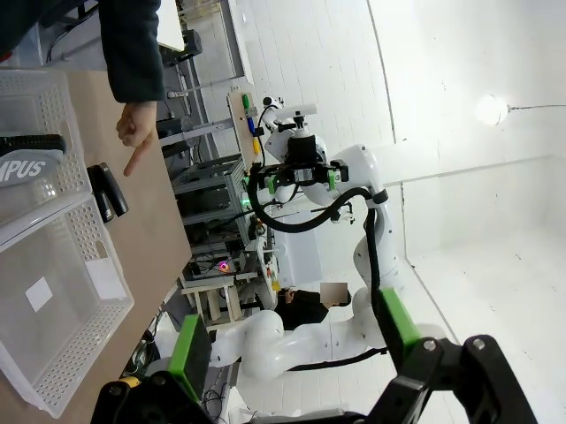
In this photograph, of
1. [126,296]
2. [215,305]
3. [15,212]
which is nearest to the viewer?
[15,212]

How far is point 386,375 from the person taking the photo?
2656mm

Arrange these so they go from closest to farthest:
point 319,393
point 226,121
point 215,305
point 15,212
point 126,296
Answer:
point 15,212 < point 126,296 < point 226,121 < point 319,393 < point 215,305

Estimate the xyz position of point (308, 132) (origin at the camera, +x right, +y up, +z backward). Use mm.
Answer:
(45, 157, -591)

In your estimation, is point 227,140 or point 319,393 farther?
point 227,140

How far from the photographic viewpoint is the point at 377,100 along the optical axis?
11.490 ft

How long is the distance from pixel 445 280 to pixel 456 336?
0.993m

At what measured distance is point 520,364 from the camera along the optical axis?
6.900 feet

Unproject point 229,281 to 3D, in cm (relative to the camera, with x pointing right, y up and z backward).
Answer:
(-46.2, -55.0, -265.3)

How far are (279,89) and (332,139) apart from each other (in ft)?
2.829

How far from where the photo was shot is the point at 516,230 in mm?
4005

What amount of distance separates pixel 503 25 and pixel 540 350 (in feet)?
12.420

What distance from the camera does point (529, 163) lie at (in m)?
3.588

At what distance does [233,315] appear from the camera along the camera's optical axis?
2.837 metres

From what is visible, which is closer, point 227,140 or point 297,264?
point 297,264

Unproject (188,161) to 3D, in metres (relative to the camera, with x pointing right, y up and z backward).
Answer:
(-1.027, 0.593, -3.329)

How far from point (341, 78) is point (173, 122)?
2.017m

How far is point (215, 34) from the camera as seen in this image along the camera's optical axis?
3195 mm

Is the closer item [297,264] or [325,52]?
[297,264]

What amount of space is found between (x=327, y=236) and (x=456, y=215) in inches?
72.96

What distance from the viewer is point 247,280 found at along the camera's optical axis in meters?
2.846

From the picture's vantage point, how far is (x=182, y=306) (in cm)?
269.9

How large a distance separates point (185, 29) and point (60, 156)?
3.434 m
